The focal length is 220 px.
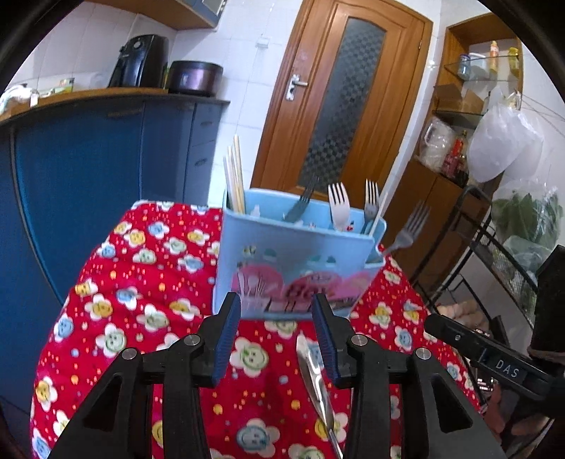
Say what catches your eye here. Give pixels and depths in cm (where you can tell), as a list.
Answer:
- box (292, 261): 19.6 cm
- wooden door (338, 99): 107.7 cm
- black air fryer (140, 59)
- dark cooker pot (195, 77): 81.3 cm

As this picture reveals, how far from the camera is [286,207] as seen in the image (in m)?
0.232

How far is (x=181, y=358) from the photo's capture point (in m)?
0.064

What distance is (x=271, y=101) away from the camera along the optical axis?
1120mm

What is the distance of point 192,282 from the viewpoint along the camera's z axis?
0.273 m

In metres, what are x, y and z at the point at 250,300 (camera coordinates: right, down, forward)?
(-0.030, 0.061, 0.222)

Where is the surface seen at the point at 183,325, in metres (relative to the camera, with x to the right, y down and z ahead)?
(-0.104, 0.091, 0.212)

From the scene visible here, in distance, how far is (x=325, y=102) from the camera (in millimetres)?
1097

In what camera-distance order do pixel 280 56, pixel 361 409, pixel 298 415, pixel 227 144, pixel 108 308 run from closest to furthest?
pixel 361 409, pixel 298 415, pixel 108 308, pixel 280 56, pixel 227 144

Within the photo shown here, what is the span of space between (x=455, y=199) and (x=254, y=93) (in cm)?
123.1

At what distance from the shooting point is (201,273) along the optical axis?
11.37 inches

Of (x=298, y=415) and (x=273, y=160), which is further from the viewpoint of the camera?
(x=273, y=160)

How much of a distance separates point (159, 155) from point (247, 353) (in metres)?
0.813

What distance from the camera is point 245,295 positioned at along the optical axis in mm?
217

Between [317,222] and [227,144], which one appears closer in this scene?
[317,222]

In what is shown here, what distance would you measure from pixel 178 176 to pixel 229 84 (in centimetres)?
69.8

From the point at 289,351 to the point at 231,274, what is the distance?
104 millimetres

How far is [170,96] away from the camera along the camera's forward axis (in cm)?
58.3
